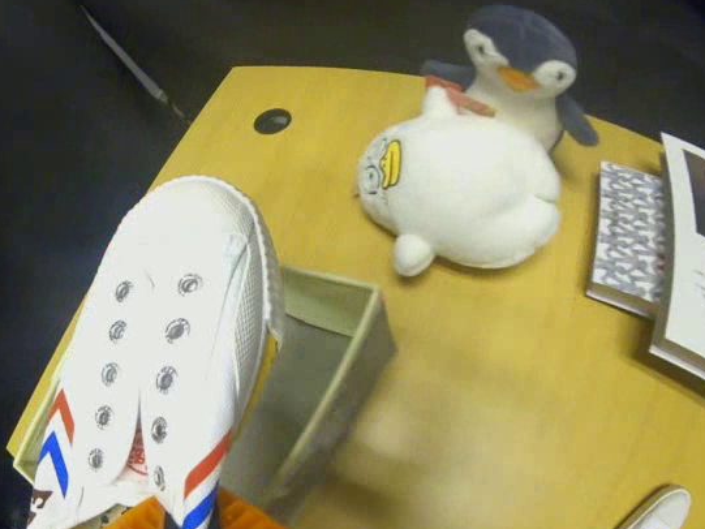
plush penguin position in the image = <473, 177>
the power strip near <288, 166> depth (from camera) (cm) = Power strip not visible
